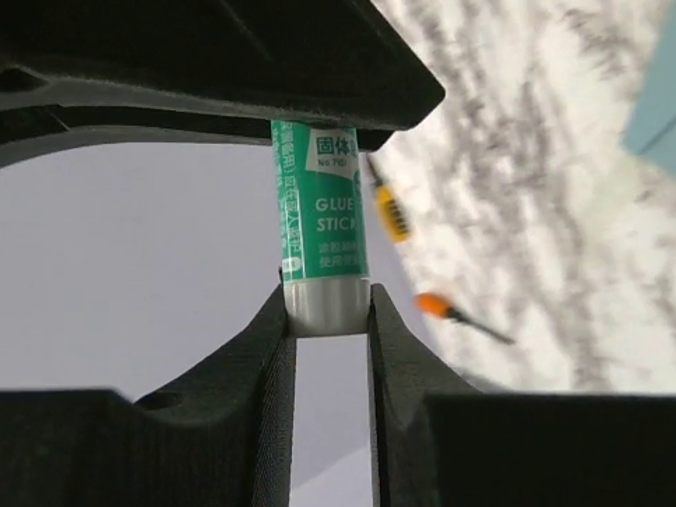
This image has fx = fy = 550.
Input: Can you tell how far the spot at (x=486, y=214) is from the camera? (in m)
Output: 0.590
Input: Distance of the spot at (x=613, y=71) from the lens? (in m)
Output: 0.364
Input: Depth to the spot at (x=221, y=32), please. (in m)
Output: 0.104
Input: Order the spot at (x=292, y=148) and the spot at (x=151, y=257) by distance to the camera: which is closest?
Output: spot at (x=292, y=148)
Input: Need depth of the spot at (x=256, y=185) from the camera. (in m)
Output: 0.811
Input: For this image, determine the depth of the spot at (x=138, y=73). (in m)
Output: 0.097
